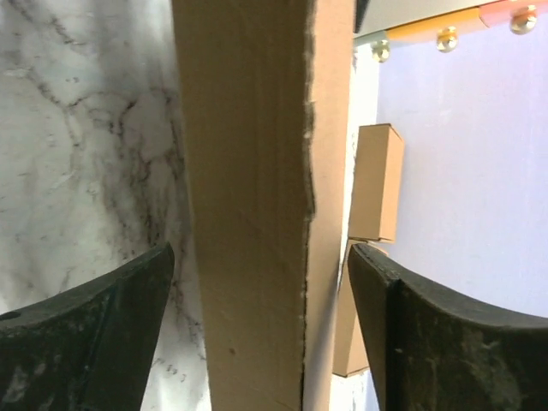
Q1. depth of pixel x=61, y=166
A1. 7.2 inches.

Q2. What's nearer the camera in this picture, pixel x=370, y=109 or pixel x=46, y=368?
A2. Pixel x=46, y=368.

Q3. Where along the depth axis is pixel x=205, y=393, counting from the camera?
A3. 11.3 inches.

Q4. I need the actual distance from pixel x=389, y=101 to pixel x=156, y=228, not the on-screen one.
A4. 20.2 inches.

Q5. is pixel x=156, y=228 nearer to camera compared to pixel x=389, y=101
True or false?
A5. True.

